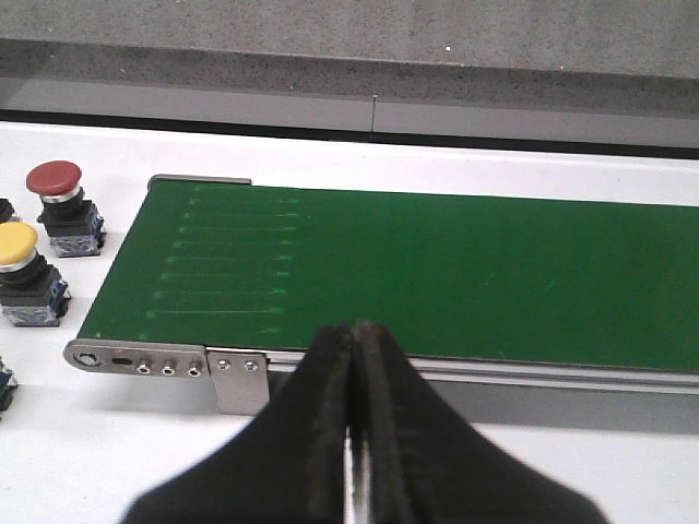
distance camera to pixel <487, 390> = 14.3 inches
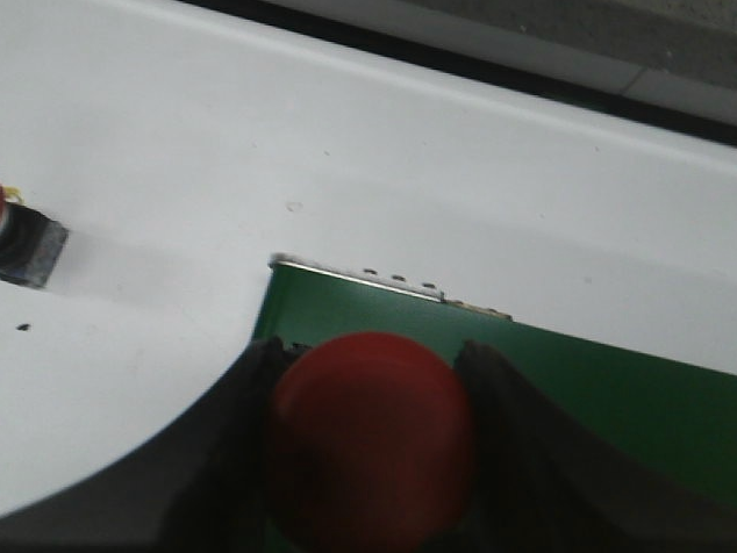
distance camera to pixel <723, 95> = 13.1 inches
